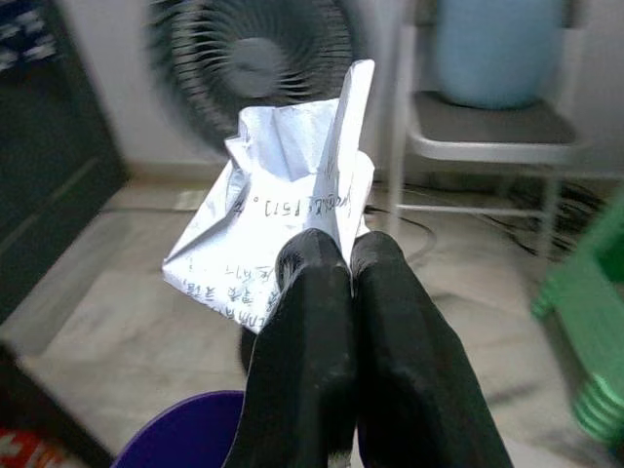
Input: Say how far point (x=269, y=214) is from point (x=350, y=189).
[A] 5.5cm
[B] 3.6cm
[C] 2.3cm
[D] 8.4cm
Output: [B]
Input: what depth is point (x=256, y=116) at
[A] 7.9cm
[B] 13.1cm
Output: [B]
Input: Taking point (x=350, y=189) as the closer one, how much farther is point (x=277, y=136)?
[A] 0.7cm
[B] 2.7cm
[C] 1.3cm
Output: [B]
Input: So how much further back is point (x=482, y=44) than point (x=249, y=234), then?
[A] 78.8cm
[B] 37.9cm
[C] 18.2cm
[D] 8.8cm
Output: [A]
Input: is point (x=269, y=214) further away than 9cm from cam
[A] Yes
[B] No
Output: [A]
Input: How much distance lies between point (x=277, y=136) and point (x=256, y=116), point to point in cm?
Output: 1.0cm
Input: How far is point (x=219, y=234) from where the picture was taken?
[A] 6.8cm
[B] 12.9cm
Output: [B]
